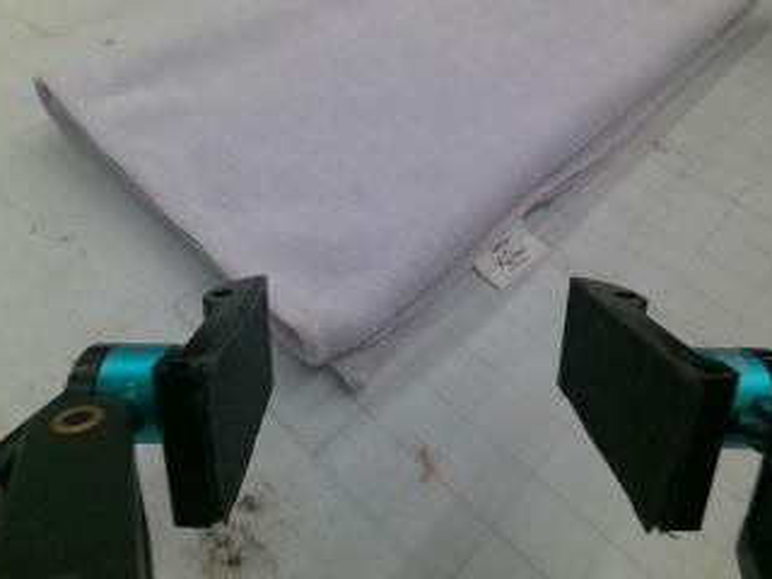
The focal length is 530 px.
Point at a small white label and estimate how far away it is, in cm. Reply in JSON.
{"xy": [522, 249], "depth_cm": 19.9}
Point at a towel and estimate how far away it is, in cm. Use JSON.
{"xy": [338, 133], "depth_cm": 23.0}
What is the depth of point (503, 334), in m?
0.176
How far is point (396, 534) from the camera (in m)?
0.137
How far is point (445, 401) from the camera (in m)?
0.161
